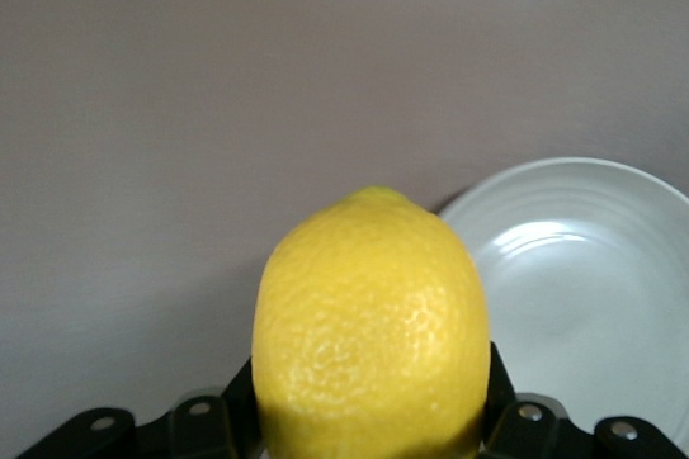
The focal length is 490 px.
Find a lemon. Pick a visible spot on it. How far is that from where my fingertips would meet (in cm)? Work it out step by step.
Where the fingertips would meet: at (379, 376), depth ≈ 16.4 cm
Lemon: at (371, 350), depth ≈ 10.3 cm
Ahead = object depth − fingertip depth = 10.3 − 16.4 = -6.1 cm
Right of the fingertips ≈ 0.2 cm
Down from the fingertips ≈ -2.9 cm
Straight-line distance = √(ahead² + right² + down²) = √((-6.1)² + 0.2² + (-2.9)²) = 6.8 cm
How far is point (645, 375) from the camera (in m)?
0.253
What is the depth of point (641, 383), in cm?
25.2
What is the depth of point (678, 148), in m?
0.282
